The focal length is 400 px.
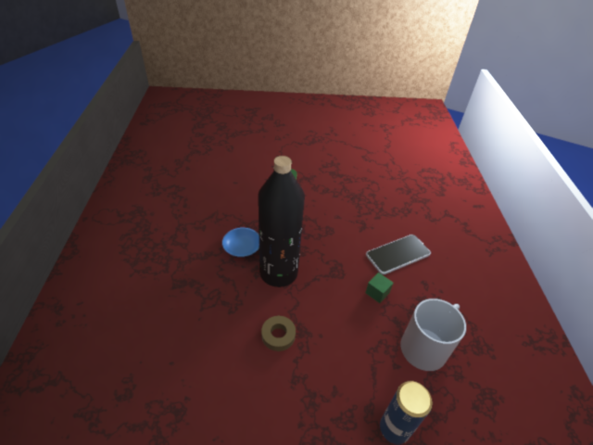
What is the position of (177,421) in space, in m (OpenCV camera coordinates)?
(-0.203, 0.338, 0.688)

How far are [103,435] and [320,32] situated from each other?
1.283m

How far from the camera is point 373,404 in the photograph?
0.725 meters

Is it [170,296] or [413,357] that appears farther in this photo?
[170,296]

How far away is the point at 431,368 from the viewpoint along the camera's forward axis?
768 mm

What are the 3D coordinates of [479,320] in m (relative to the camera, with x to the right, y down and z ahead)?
(0.390, 0.208, 0.861)

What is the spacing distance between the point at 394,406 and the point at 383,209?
57.8 cm

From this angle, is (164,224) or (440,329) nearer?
(440,329)

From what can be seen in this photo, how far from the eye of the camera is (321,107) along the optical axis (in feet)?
4.790

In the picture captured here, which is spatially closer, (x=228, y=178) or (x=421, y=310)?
(x=421, y=310)

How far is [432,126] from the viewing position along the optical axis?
1405 mm

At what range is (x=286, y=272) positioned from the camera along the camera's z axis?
33.89 inches

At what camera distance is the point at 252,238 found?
3.223 ft

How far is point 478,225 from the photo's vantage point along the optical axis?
106.6cm

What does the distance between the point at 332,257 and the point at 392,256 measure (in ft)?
0.472

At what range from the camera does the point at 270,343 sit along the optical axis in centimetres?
77.7

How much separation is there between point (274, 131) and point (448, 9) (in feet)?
2.279
